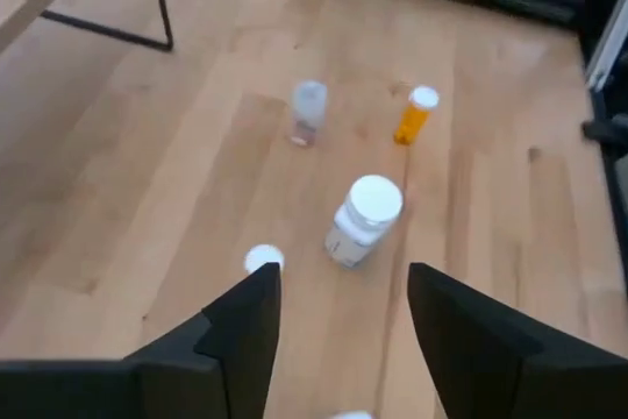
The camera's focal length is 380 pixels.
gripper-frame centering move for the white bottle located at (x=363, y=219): right by 28 millimeters / down by 41 millimeters
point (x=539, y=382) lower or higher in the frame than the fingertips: lower
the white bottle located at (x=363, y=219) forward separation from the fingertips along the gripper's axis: 155 millimeters
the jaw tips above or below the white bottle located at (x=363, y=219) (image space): below
